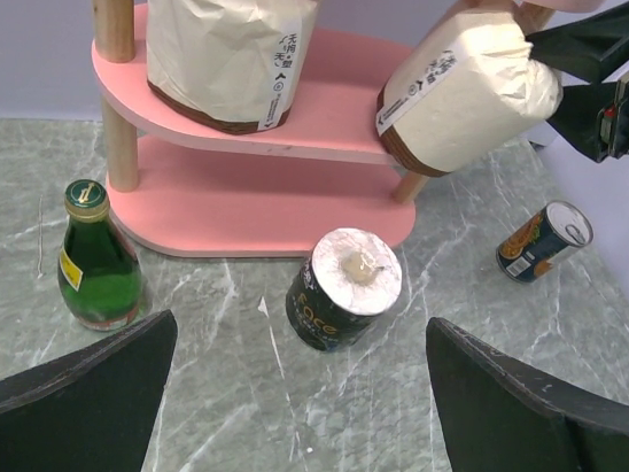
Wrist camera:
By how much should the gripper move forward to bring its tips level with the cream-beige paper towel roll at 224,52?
8.6 inches.

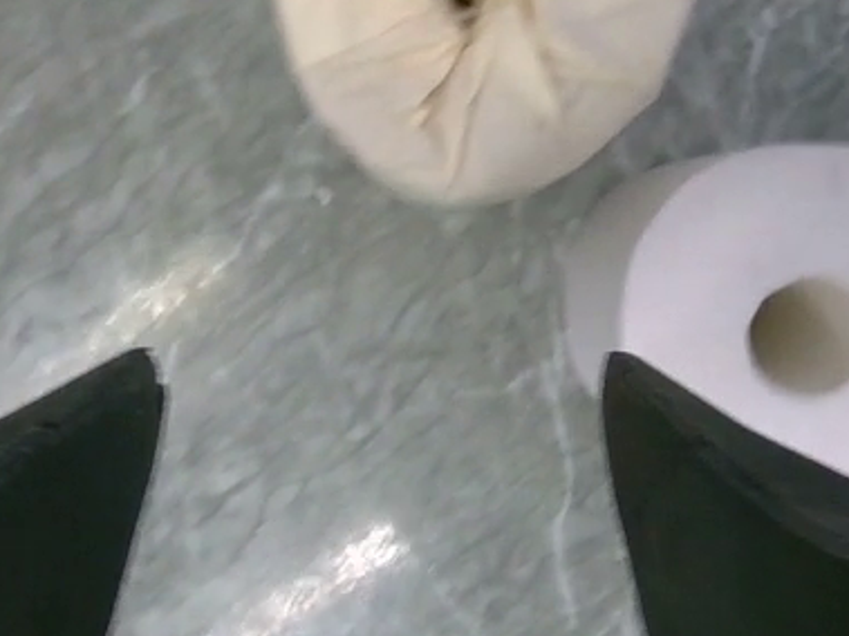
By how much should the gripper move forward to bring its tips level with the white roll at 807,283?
3.1 inches.

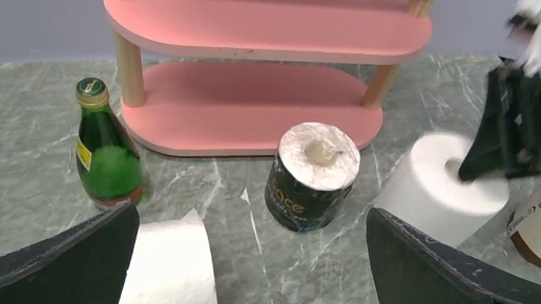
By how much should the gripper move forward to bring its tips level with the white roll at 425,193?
6.5 inches.

